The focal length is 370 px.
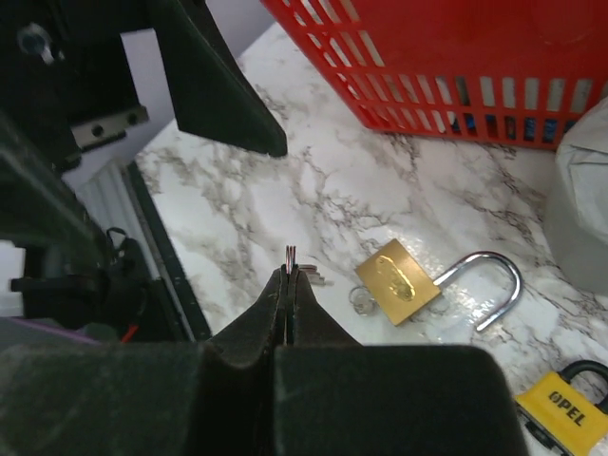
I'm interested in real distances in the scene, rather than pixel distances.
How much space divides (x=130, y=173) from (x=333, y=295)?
16.79 inches

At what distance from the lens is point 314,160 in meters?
0.448

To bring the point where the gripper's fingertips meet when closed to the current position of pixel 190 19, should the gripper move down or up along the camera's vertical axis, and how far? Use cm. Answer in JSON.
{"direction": "up", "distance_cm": 11.4}

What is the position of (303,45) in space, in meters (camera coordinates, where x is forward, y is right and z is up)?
(0.309, -0.002, 0.154)

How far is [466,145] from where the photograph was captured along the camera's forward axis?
37.0 centimetres

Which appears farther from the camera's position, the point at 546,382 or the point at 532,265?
the point at 532,265

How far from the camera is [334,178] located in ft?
1.394

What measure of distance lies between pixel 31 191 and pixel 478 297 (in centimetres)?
31.4

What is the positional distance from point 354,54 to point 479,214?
0.587ft

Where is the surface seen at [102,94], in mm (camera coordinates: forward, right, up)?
(183, -101, 67)

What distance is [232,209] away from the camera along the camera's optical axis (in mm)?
477

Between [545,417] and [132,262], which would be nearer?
[545,417]

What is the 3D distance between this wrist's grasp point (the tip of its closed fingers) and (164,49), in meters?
0.130

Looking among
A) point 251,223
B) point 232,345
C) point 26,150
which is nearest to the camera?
point 232,345

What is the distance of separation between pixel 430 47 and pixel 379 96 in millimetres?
93

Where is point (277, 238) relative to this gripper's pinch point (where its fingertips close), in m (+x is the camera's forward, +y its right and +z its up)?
(0.279, -0.027, 0.009)

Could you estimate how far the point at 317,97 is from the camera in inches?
19.04

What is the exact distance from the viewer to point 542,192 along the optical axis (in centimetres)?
32.3

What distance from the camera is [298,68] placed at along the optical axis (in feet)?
1.713

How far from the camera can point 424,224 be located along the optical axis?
0.359 metres

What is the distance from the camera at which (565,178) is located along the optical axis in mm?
215

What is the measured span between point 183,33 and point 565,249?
0.274 meters

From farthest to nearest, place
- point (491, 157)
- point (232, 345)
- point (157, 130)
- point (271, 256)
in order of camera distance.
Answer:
point (157, 130), point (271, 256), point (491, 157), point (232, 345)

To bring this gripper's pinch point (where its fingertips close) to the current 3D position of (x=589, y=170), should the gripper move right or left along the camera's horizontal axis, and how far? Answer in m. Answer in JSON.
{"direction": "right", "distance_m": 0.164}

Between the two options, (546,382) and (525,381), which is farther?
(525,381)

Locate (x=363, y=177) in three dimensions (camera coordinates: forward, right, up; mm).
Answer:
(409, 62, 58)

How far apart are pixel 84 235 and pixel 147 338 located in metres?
0.385
